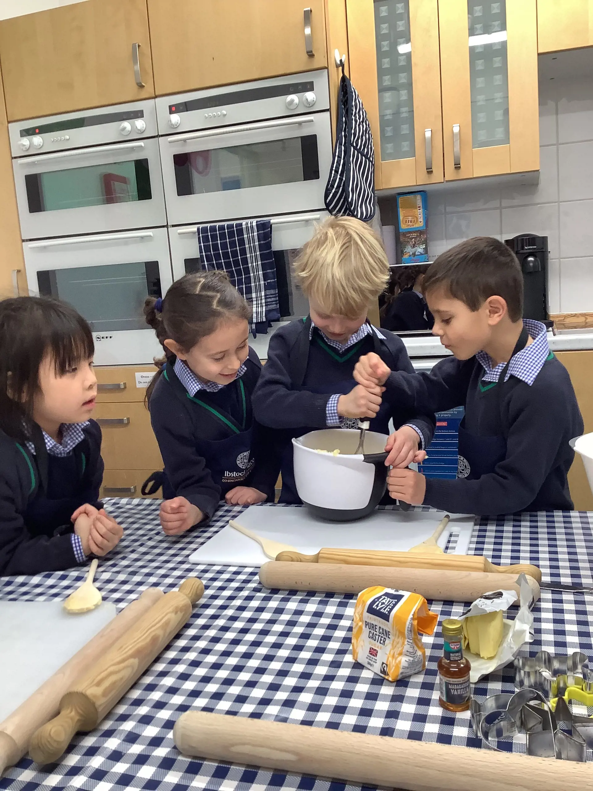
Relative to the camera, the vanilla extract bottle sits at a depth of 1.1 m.
Measured from the camera, the wooden rolling pin seen at (x=390, y=579) is 1.3 m away.
Relative to the camera, pixel (x=349, y=106) sits at a depth of 3.0 m.
The distance from the camera to the oven door glass seen at (x=91, y=190) is 3.5 m.
